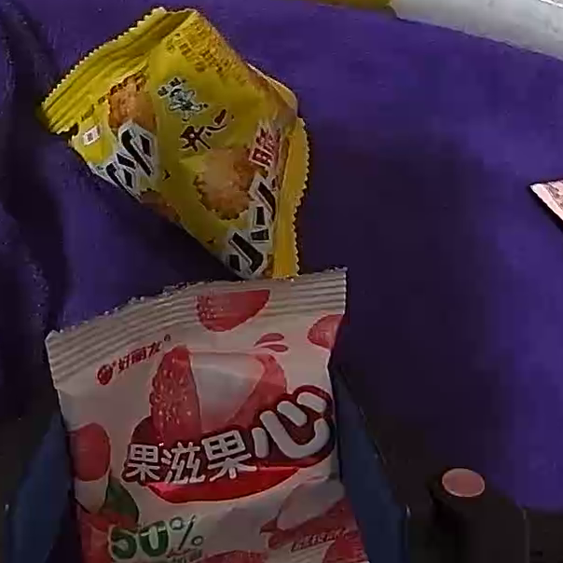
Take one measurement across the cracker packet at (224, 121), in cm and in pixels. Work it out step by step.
Physical size ≈ 4.4 cm
Opposite edges: (153, 206), (264, 74)
Apparent size = √((264 - 153)² + (206 - 74)²) = 172 px
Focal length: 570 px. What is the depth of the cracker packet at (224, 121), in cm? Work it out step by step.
Distance = focal length · physical size / apparent size = 570 · 4.4 / 172 = 14.6 cm
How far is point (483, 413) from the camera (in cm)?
16.9
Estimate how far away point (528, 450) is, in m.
0.167
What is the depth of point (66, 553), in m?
0.106
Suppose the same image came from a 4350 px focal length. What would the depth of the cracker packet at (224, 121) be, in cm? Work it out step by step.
Distance = focal length · physical size / apparent size = 4350 · 4.4 / 172 = 111.3 cm
